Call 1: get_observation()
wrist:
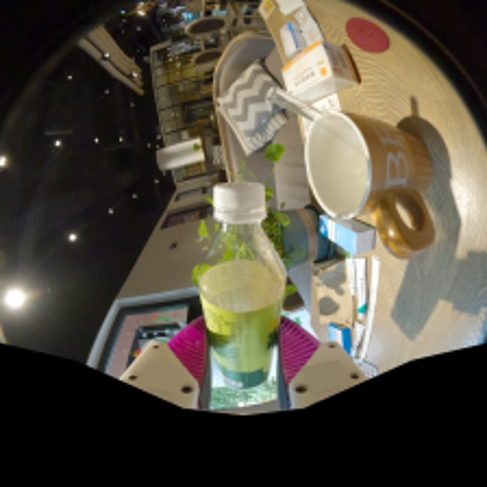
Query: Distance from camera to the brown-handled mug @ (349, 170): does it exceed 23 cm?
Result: Nope
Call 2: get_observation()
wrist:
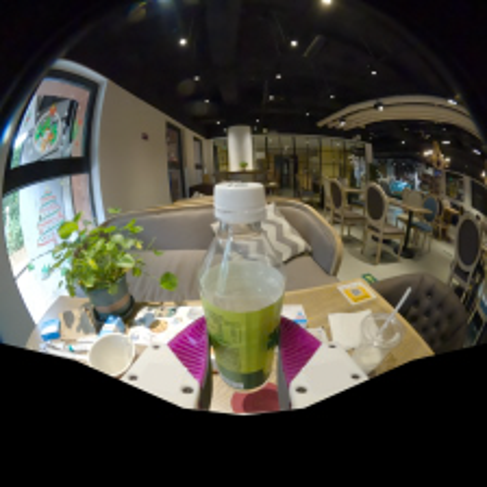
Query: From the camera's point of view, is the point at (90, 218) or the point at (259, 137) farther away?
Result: I think the point at (259, 137).
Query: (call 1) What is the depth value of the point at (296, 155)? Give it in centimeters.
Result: I'd estimate 89.0 cm.
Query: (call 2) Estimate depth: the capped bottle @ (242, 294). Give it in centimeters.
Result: Depth: 9.3 cm.
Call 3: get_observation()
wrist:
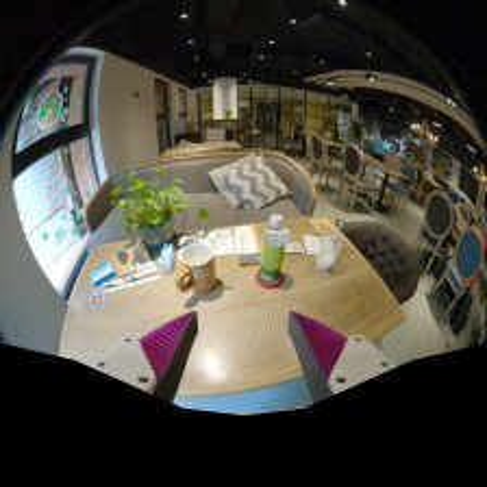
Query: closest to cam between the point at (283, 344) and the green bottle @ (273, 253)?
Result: The point at (283, 344) is closer.
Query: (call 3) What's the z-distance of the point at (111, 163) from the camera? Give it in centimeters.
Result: I'd say 153.2 cm.
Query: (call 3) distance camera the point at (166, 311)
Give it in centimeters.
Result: About 48.2 cm.
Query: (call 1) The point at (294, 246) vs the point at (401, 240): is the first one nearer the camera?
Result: Nope
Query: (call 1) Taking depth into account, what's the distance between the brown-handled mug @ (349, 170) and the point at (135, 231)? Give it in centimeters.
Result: About 391.5 cm, straight-line.
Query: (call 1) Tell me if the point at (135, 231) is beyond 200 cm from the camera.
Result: Yep
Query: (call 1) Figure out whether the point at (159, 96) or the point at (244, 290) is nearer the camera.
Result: The point at (244, 290), I think.
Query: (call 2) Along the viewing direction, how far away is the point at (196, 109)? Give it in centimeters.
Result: Somewhere near 363.1 cm.
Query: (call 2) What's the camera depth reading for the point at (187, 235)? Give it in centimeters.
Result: Somewhere near 137.9 cm.
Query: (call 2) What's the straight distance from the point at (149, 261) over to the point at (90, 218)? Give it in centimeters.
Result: They're about 90.4 cm apart.
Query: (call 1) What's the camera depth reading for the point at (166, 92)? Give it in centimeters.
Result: It's 414.0 cm away.
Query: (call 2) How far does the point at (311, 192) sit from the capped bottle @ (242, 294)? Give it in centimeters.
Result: Approximately 648.6 cm.
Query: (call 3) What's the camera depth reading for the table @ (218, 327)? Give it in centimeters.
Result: About 45.5 cm.
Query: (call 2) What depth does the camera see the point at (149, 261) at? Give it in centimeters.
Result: Its depth is about 121.6 cm.
